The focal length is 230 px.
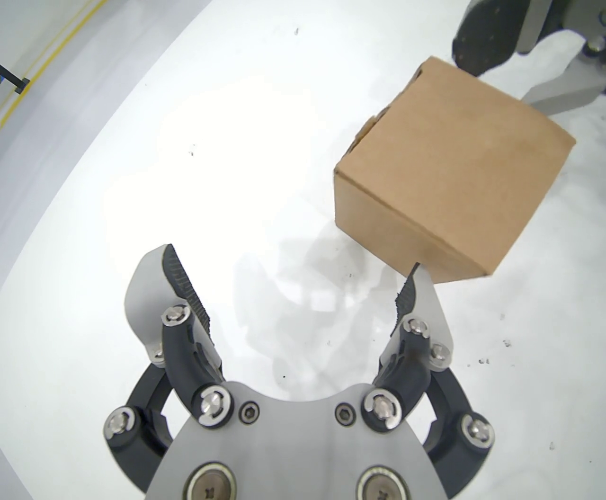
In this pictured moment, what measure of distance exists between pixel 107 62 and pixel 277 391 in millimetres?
2134

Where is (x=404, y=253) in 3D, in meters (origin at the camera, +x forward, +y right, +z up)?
(0.133, 0.065, 0.001)

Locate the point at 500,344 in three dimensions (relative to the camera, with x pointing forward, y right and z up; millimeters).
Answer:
(149, 144, -63)

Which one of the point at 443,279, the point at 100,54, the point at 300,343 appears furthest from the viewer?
the point at 100,54

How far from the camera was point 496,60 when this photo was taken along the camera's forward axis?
0.443 ft

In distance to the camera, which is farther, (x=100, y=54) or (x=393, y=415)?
(x=100, y=54)

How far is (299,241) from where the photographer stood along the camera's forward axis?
187 mm

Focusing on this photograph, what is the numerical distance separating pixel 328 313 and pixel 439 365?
3.85 inches

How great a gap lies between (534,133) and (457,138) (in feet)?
0.129

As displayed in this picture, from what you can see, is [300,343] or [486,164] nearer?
[486,164]

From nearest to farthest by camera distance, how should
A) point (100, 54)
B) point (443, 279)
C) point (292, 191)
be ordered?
1. point (443, 279)
2. point (292, 191)
3. point (100, 54)

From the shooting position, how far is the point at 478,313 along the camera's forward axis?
15.6cm

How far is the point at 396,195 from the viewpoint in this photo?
0.101m

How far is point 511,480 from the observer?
13.0 centimetres

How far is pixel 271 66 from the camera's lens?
0.230 meters

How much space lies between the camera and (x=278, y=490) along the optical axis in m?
0.046

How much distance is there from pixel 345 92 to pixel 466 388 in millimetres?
263

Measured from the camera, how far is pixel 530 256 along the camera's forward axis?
0.513 feet

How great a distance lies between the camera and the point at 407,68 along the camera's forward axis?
0.204 m

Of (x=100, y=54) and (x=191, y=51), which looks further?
(x=100, y=54)

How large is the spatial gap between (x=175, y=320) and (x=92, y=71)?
2.166 meters

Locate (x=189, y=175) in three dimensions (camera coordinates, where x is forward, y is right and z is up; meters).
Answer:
(0.218, -0.102, 0.078)

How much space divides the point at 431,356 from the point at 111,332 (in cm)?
24.9
